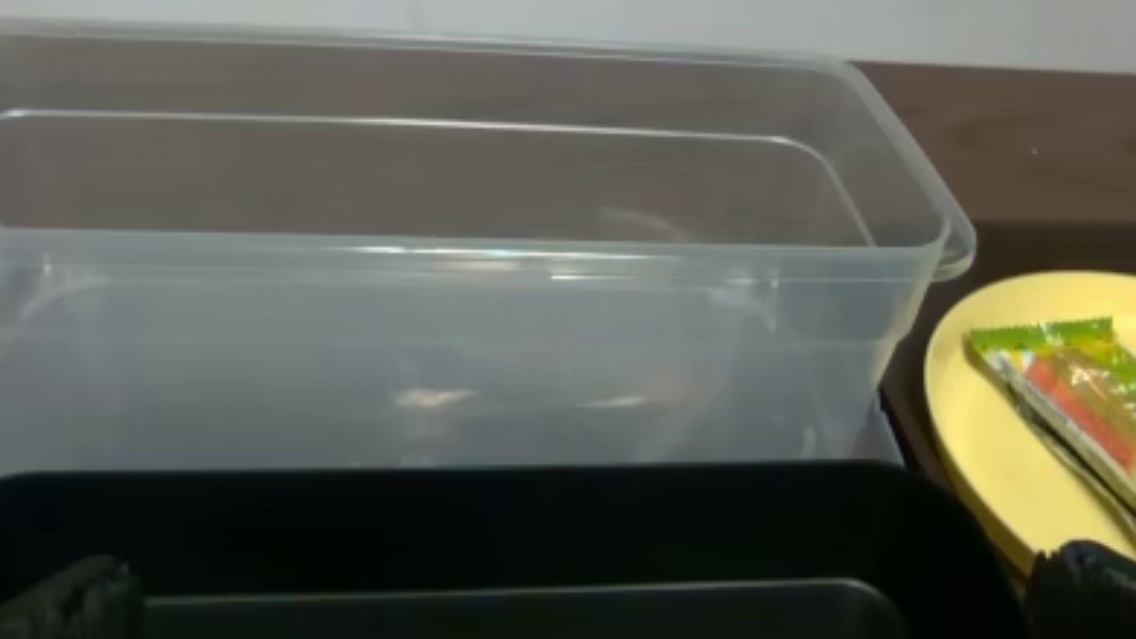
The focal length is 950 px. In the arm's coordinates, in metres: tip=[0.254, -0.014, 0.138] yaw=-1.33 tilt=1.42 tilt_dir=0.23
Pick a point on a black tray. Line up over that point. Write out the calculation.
Black tray: at (675, 625)
Spot straight below the gripper: below the image
Error right in the image ≈ 0.040 m
Error up in the image ≈ 0.096 m
Image right, in the arm's axes = (cos(yaw), sin(yaw)) = (cos(-1.33), sin(-1.33)) = (0.238, -0.971)
Image up, in the arm's axes = (-sin(yaw), cos(yaw)) = (0.971, 0.238)
Move = error right × image right + error up × image up = 0.040 × (0.238, -0.971) + 0.096 × (0.971, 0.238) = (0.103, -0.016) m
Goal = tip + move = (0.254, -0.014) + (0.103, -0.016) = (0.357, -0.030) m
Distance to move = √(0.103² + (-0.016)²) = 0.104 m
Lined up before moving (within 0.02 m)? 0.104 ≥ 0.02, so no
